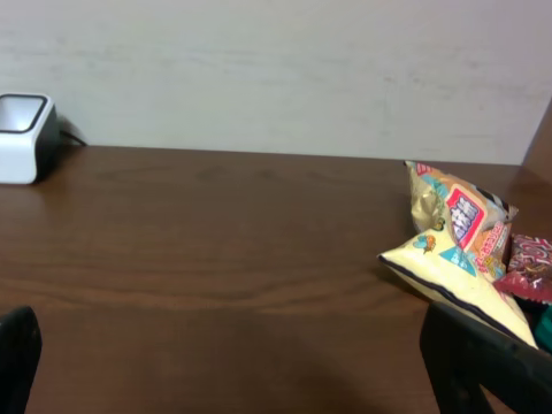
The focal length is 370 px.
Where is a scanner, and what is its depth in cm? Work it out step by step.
Pixel: (9, 137)
Edge pixels: (12, 93), (12, 183)
Size in pixels = 183 - 93 = 90 px
True size ≈ 12.3 cm
Distance = focal length · true size / size in pixels = 370 · 12.3 / 90 = 50.6 cm
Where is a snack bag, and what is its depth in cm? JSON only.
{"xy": [459, 253], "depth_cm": 31.6}
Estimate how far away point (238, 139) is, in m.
0.610
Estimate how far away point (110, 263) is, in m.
0.364
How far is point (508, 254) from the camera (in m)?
0.396
